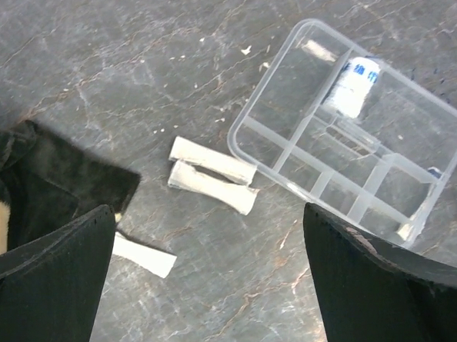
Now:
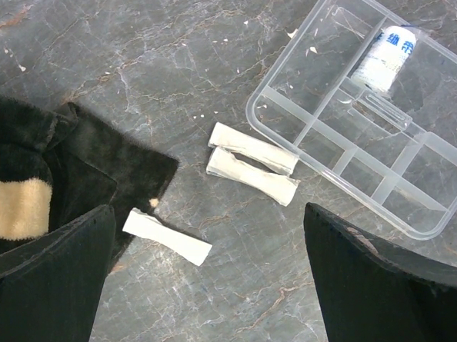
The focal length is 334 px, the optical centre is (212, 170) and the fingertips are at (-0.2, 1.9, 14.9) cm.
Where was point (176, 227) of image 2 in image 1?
[140, 241]
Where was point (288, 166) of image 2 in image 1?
[247, 176]
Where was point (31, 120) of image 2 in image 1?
out of view
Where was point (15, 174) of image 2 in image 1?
out of view
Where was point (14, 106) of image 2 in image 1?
out of view
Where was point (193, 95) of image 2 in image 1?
[153, 110]
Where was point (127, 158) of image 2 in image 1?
[88, 174]
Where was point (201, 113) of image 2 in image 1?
[161, 127]
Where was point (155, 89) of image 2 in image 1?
[115, 105]
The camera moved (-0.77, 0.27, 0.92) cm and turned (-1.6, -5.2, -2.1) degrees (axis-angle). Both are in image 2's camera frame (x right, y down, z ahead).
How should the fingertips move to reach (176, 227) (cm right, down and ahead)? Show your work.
Match in image 1: (140, 241)
Lens distortion: small
Without the rotation = (140, 241) rotated by (1.6, 5.2, 2.1) degrees = (169, 228)
Parallax in x = 169 - 176 = -7 px, too small to triangulate
Depth ≈ 31.9 cm
Right of the camera = (x - centre x) · depth / focal length = (176 - 212) · 31.9 / 334 = -3.4 cm
Down from the camera = (y - centre y) · depth / focal length = (227 - 170) · 31.9 / 334 = 5.4 cm
Offset = (right, down, depth) - fingertips = (-3.4, 5.4, 31.9) - (-0.2, 1.9, 14.9) = (-3.2, 3.5, 17.0) cm
Would closing now pinch that exact spot? no
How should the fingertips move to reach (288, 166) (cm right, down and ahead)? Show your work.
Match in image 1: (247, 176)
Lens distortion: small
Without the rotation = (247, 176) rotated by (1.6, 5.2, 2.1) degrees = (278, 169)
Parallax in x = 278 - 288 = -10 px
Pixels from centre = 278 - 212 = 66 px
Depth = (focal length · move right - pixels from centre · move ahead) / parallax = (334 · (-0.77) - 66 · 0.92) / (-10) = (-257.18 - 60.72) / (-10) = -317.9 / (-10) = 31.8 cm
Right of the camera = (x - centre x) · depth / focal length = (288 - 212) · 31.8 / 334 = 7.2 cm
Down from the camera = (y - centre y) · depth / focal length = (166 - 170) · 31.8 / 334 = -0.4 cm
Offset = (right, down, depth) - fingertips = (7.2, -0.4, 31.8) - (-0.2, 1.9, 14.9) = (7.4, -2.3, 16.9) cm
Would closing now pinch that exact spot? no
